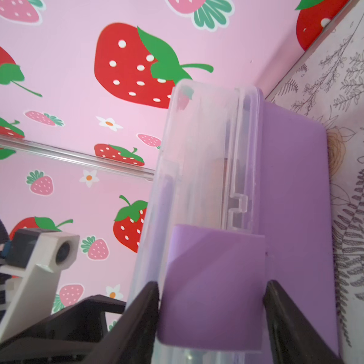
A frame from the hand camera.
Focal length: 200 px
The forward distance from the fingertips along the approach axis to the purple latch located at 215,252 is 9 millimeters.
